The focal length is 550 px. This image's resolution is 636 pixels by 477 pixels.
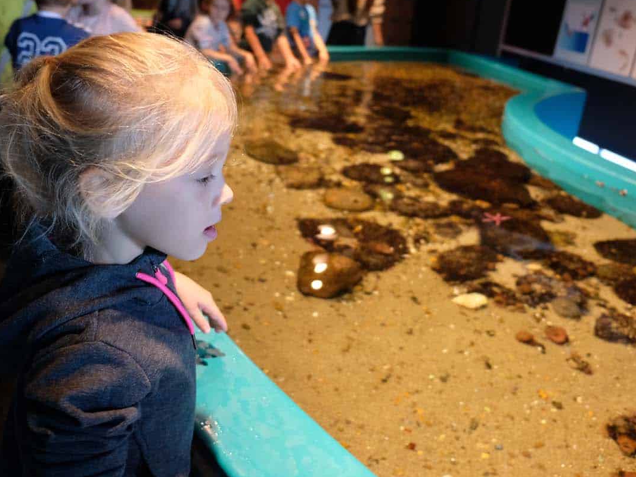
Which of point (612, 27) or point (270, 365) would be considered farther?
point (612, 27)

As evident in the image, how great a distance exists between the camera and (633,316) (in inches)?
88.3

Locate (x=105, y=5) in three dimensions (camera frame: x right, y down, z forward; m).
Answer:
(-1.31, -1.43, 3.33)

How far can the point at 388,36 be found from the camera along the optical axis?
33.3 ft

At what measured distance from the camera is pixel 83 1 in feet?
10.3

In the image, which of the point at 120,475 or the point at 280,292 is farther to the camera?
the point at 280,292

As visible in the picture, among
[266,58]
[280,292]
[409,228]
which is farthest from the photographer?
[266,58]

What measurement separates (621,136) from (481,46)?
2954 millimetres

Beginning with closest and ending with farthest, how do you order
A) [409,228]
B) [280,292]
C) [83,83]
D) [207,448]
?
[83,83]
[207,448]
[280,292]
[409,228]

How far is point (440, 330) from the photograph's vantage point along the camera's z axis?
2.04 meters

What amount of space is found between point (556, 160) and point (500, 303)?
1.77 meters

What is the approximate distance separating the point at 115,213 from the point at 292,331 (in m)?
1.18

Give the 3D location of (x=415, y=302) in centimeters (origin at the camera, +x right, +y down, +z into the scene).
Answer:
(38, 25, 219)

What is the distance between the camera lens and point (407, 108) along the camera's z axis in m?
4.81

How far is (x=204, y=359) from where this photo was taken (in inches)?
56.5

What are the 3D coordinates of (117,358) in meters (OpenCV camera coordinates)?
(-0.28, 0.17, 0.77)

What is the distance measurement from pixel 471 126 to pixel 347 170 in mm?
1569

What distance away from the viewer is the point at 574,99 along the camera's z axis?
18.0 feet

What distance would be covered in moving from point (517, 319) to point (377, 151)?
6.02ft

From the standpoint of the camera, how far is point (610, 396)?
1.81 meters

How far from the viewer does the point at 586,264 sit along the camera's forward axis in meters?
2.59

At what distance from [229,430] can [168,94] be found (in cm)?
77

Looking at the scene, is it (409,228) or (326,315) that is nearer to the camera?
(326,315)
